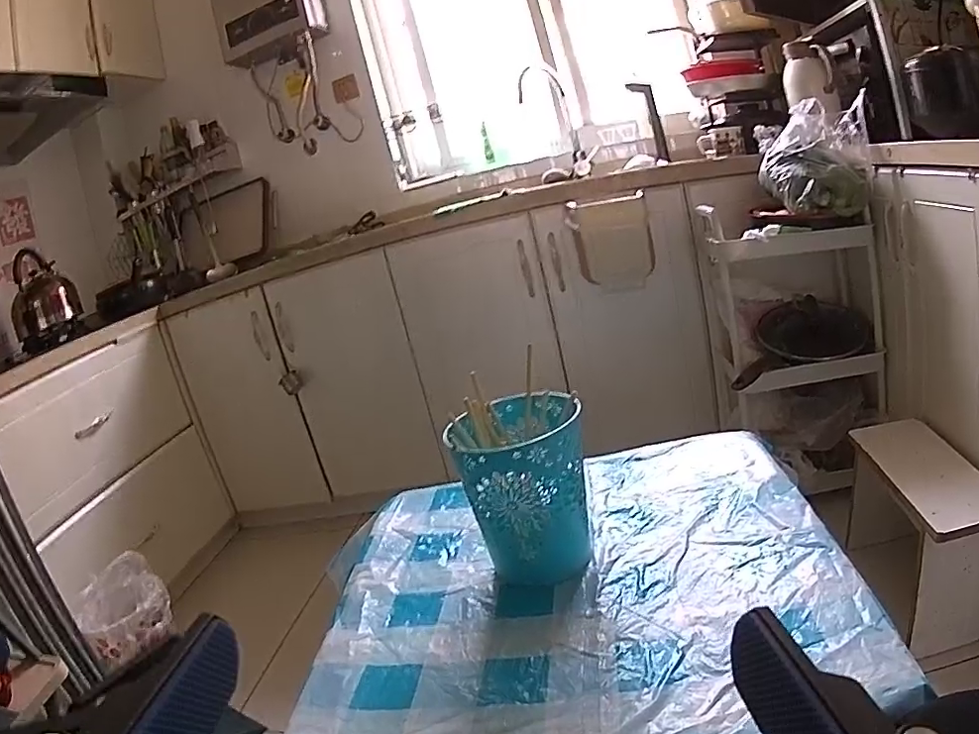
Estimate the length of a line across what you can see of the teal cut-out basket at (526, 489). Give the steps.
Physical span ≈ 10.9 cm
Opposite edges: (473, 510), (584, 477)
Apparent span = √((584 - 473)² + (510 - 477)²) = 116 px
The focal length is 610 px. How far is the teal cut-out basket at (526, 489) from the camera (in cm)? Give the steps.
Distance from the camera = focal length · physical span / apparent span = 610 · 10.9 / 116 = 57.3 cm
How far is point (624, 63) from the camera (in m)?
1.705
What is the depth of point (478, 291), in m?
1.480
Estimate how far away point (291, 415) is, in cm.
170.8
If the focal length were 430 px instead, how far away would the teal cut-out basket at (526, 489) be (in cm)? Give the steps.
Distance from the camera = focal length · physical span / apparent span = 430 · 10.9 / 116 = 40.4 cm
